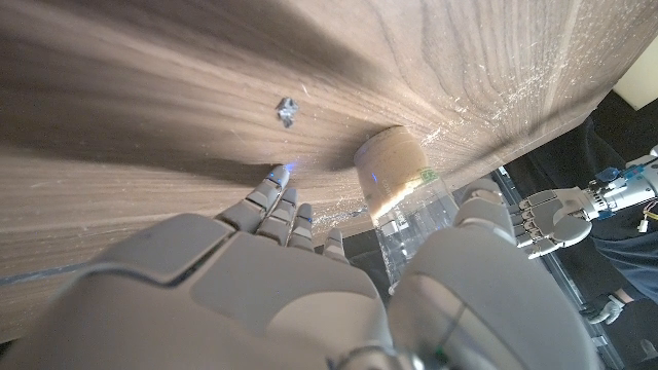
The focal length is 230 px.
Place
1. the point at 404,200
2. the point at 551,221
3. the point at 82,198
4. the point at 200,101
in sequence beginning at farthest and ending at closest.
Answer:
the point at 551,221
the point at 404,200
the point at 82,198
the point at 200,101

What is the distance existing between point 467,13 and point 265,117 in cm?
12.6

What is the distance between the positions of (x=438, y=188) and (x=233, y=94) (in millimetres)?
158

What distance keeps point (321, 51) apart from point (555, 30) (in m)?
0.205

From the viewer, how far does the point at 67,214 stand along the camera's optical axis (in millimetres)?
136

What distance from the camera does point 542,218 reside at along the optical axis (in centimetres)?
47.6

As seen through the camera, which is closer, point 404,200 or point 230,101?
point 230,101

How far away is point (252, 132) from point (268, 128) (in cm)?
1.0

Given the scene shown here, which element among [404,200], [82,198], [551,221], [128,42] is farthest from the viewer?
[551,221]

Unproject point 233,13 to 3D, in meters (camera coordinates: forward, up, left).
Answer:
(0.082, 0.059, 0.035)

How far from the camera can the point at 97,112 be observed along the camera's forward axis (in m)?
0.092

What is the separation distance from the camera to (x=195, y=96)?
0.103m

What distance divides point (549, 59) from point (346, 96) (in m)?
0.227

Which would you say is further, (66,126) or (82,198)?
(82,198)

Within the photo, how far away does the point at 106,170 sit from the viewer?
119mm

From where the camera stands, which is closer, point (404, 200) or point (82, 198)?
point (82, 198)

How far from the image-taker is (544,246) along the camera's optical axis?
1.488ft

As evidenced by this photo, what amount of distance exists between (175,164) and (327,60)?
0.105m

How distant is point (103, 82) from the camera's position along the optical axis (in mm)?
83

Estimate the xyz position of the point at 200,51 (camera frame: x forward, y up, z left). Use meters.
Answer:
(0.088, 0.050, 0.051)

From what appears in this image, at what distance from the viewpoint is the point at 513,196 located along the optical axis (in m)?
1.883

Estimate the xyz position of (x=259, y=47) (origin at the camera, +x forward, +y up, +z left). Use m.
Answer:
(0.096, 0.056, 0.031)

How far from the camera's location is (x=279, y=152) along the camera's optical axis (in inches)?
6.73
